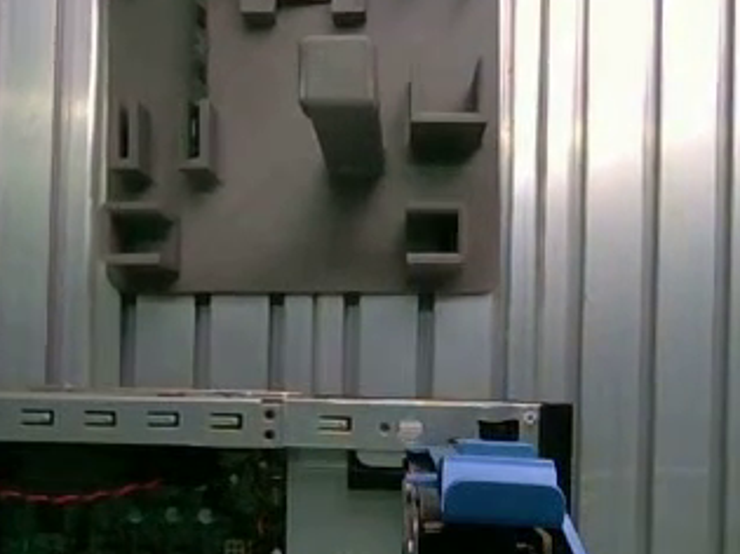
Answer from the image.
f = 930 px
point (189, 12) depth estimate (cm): 51
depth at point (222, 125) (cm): 51
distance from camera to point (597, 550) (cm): 48
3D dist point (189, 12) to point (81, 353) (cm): 19
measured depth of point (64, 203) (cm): 51
